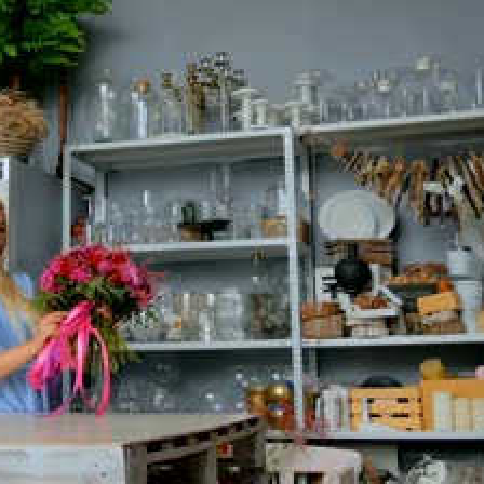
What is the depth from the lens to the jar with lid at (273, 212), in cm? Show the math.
Edges: (274, 181), (273, 237)
Real size across the line of sight ≈ 21.4 cm
Size in the image = sqrt((274 - 273)^2 + (237 - 181)^2) = 56 px
Focal length ≈ 980 px
Depth = focal length * real size / size in the image = 980 * 21.4 / 56 = 374.5 cm
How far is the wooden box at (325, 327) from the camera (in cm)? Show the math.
Edges: (301, 330), (345, 325)
Real size across the line of sight ≈ 15.5 cm
Size in the image = sqrt((345 - 301)^2 + (330 - 325)^2) = 44 px
Depth = focal length * real size / size in the image = 980 * 15.5 / 44 = 345.2 cm
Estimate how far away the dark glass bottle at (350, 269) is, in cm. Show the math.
Edges: (352, 243), (352, 296)
Real size across the line of sight ≈ 19.1 cm
Size in the image = 296 - 243 = 53 px
Depth = focal length * real size / size in the image = 980 * 19.1 / 53 = 353.2 cm
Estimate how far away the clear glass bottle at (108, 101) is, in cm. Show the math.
Edges: (105, 70), (107, 141)
Real size across the line of sight ≈ 29.0 cm
Size in the image = sqrt((107 - 105)^2 + (141 - 70)^2) = 71 px
Depth = focal length * real size / size in the image = 980 * 29.0 / 71 = 400.3 cm
